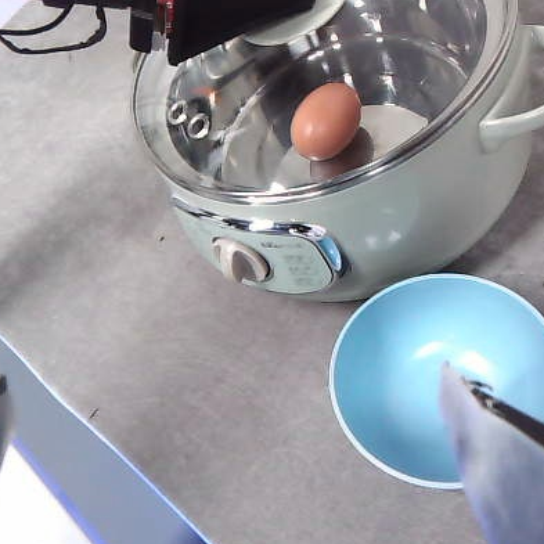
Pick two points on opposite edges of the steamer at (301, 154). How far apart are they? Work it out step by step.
True size ≈ 22.1 cm
Opposite edges: (185, 230), (518, 15)
Apparent size = sqrt((518 - 185)^2 + (230 - 15)^2) = 396 px
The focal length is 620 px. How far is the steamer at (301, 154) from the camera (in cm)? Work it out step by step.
Depth = focal length * true size / apparent size = 620 * 22.1 / 396 = 34.6 cm
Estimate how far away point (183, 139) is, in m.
0.423
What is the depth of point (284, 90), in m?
0.488
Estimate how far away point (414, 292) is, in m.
0.370
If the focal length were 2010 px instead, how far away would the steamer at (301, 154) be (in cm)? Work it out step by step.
Depth = focal length * true size / apparent size = 2010 * 22.1 / 396 = 112.2 cm
